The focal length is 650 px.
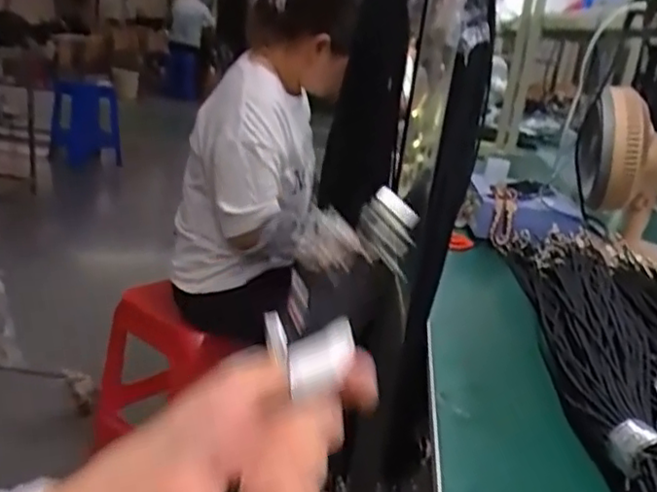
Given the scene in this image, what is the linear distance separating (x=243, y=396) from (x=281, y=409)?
20mm

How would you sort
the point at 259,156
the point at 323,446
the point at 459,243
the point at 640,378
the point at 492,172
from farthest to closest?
the point at 492,172, the point at 459,243, the point at 259,156, the point at 640,378, the point at 323,446

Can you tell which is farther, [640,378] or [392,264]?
[640,378]

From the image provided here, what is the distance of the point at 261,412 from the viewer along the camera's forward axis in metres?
0.302

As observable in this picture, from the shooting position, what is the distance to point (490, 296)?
1136mm

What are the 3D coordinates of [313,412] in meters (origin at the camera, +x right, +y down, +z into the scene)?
(-0.007, 0.077, 0.300)

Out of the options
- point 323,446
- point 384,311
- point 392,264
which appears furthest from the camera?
point 384,311

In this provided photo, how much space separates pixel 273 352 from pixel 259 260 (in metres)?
0.919

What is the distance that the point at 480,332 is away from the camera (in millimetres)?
921

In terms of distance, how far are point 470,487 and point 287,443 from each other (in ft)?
1.090

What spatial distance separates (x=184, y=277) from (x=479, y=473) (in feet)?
2.882

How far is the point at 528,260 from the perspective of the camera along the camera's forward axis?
115.4 centimetres

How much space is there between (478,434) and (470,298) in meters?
0.436

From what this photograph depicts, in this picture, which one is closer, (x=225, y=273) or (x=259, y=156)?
(x=259, y=156)

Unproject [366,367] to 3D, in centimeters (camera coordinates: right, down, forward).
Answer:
(1.7, 5.6, 30.1)

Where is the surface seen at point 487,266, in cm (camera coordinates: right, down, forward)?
(29.5, 3.9, 122.8)

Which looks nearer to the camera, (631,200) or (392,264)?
(392,264)

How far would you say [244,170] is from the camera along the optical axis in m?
1.172

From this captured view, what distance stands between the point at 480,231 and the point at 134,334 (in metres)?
0.818

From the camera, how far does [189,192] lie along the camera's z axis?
1265 millimetres

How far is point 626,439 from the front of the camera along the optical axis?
59.8cm

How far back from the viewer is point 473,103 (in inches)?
30.10

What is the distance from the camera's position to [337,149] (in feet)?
2.645
